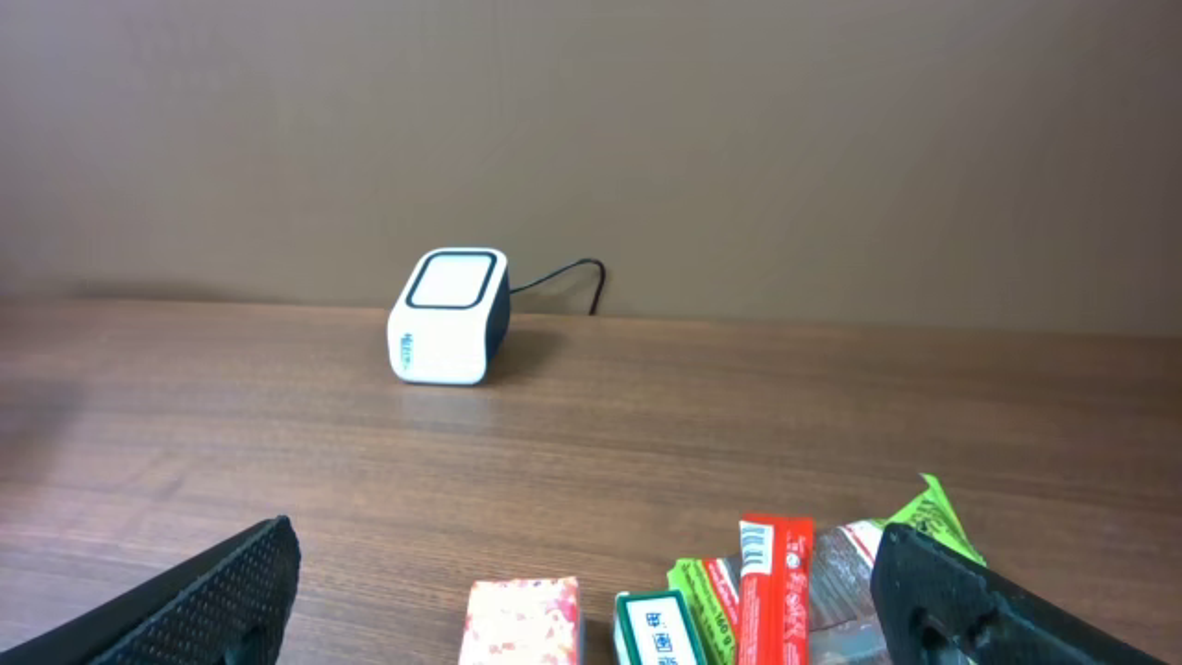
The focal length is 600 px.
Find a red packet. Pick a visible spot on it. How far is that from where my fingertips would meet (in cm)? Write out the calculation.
Where the fingertips would meet: pixel (583, 550), depth ≈ 9.5 cm
Red packet: pixel (772, 536), depth ≈ 27.4 cm
Ahead = object depth − fingertip depth = 27.4 − 9.5 = 17.9 cm
Right of the fingertips ≈ 8.6 cm
Down from the fingertips ≈ 5.9 cm
Total distance = √(ahead² + right² + down²) = √(17.9² + 8.6² + 5.9²) = 20.7 cm
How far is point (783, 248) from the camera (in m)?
0.581
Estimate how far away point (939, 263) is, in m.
0.559
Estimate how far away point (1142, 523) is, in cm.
34.4
